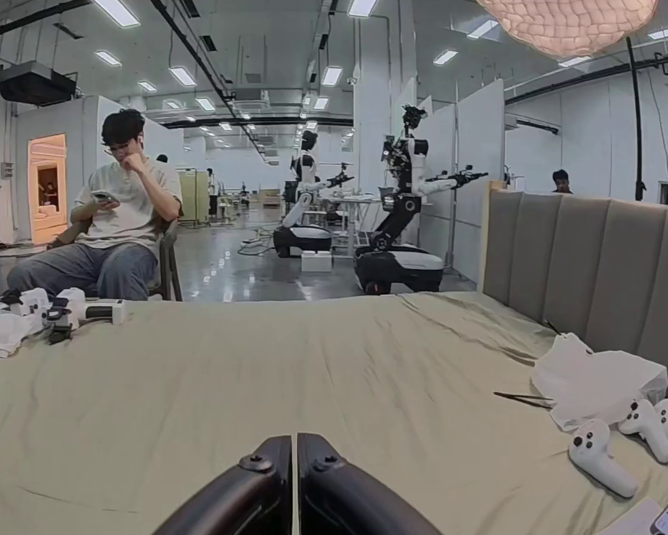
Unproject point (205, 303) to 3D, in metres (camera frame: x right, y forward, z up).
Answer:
(-0.384, 1.006, -0.107)

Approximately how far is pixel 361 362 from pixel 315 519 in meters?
0.617

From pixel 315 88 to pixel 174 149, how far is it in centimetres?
330.9

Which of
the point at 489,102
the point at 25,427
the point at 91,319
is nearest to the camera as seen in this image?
the point at 25,427

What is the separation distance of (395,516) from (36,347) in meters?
0.903

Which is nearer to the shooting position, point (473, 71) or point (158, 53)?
point (158, 53)

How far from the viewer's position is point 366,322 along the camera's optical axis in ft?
2.905

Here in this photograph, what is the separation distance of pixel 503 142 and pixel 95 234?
9.042ft

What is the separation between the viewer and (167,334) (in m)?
0.760

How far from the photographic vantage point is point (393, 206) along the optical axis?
9.101 ft

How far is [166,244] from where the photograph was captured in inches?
55.59

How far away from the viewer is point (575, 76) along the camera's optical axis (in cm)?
548.6

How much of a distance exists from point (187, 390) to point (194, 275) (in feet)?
10.246

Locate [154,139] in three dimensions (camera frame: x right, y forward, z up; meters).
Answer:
(-3.794, 6.634, 2.820)

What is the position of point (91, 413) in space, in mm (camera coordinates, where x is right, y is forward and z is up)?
(-375, 430, -225)

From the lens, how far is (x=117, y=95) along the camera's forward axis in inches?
247.11

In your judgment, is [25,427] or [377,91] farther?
[377,91]

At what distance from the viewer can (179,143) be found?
6827mm

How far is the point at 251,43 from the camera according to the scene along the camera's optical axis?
6482 mm

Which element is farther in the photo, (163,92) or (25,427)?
(163,92)

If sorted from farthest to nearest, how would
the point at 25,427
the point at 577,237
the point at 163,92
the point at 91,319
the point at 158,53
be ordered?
1. the point at 163,92
2. the point at 158,53
3. the point at 91,319
4. the point at 577,237
5. the point at 25,427

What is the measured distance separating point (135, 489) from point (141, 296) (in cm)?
89.4

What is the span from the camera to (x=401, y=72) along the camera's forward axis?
5629 millimetres
